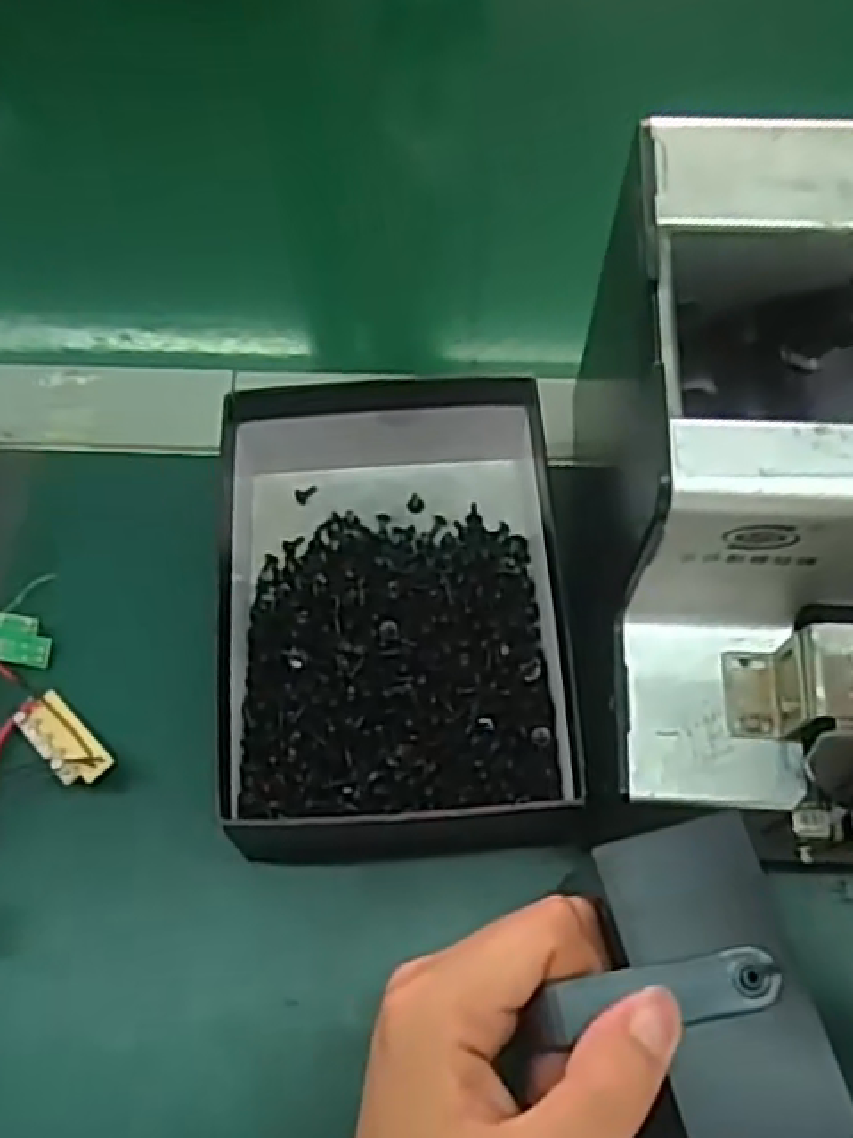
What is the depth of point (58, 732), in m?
0.358
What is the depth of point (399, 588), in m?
0.345
